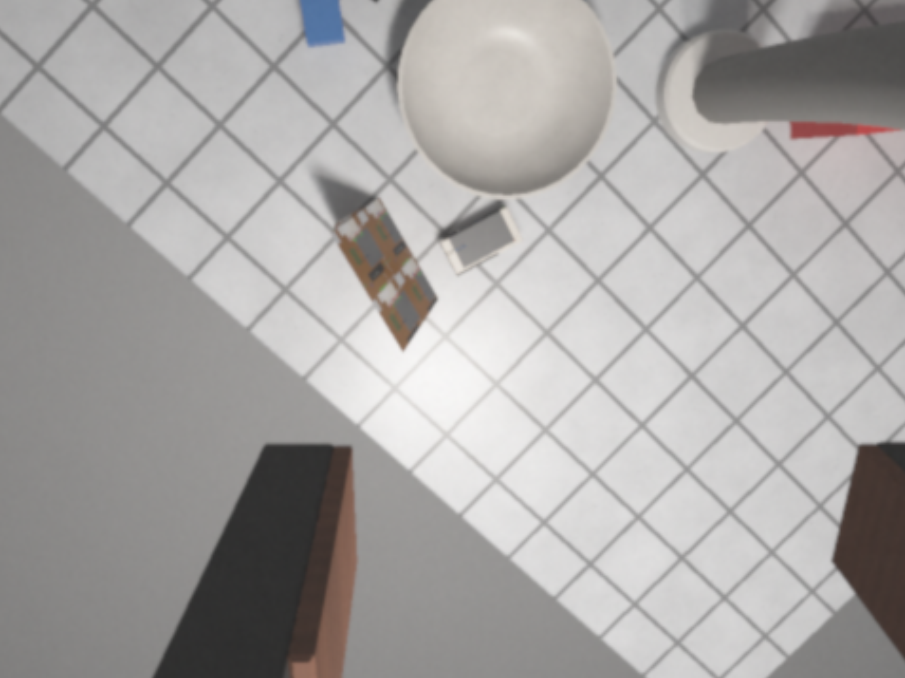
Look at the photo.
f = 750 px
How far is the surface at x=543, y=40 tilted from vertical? 56 deg.
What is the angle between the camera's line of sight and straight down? 15 deg.
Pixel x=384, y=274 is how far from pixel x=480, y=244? 9 cm.
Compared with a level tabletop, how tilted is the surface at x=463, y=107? 1 deg.
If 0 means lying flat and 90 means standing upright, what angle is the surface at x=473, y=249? 0 deg.
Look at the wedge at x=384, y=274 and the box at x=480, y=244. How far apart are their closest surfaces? 2 cm.
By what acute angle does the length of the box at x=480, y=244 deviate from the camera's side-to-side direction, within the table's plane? 27 deg.
